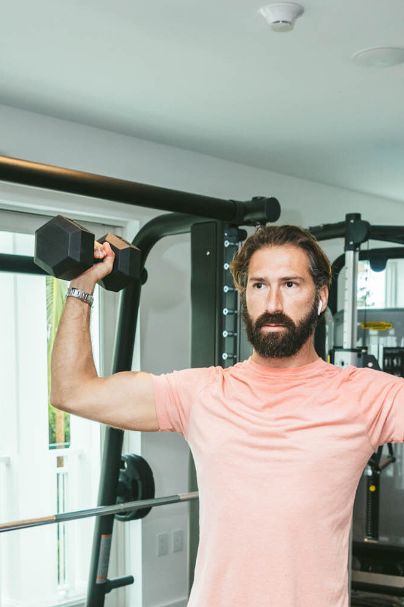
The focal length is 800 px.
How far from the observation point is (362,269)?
5791 millimetres

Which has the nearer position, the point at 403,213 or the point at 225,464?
the point at 225,464

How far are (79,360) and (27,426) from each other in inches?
85.7

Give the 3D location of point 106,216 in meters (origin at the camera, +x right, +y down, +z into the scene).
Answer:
(-0.44, -0.40, 3.78)

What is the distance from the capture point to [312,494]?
1.43 meters

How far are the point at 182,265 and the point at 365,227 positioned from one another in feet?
3.25

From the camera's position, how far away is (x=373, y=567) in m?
4.38

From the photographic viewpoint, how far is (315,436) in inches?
57.4

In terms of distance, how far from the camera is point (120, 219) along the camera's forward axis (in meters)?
3.85

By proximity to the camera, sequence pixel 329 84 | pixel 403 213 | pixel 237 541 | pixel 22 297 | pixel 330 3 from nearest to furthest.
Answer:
pixel 237 541, pixel 330 3, pixel 329 84, pixel 22 297, pixel 403 213

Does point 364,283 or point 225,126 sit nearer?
point 225,126

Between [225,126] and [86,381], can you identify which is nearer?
[86,381]

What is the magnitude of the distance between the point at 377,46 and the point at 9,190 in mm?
1552

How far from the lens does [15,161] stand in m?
2.00

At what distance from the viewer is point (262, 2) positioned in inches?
93.8

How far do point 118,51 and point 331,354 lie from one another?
5.89ft

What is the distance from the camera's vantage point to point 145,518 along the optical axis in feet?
12.6

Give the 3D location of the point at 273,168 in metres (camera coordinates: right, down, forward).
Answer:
(0.41, -0.75, 4.65)

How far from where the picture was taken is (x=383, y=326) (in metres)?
4.65

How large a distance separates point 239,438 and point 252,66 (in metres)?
1.79

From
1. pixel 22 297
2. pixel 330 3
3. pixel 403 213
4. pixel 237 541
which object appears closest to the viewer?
pixel 237 541

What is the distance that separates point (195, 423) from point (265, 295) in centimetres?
29

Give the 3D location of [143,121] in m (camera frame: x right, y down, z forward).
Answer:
(-0.26, -0.78, 3.62)
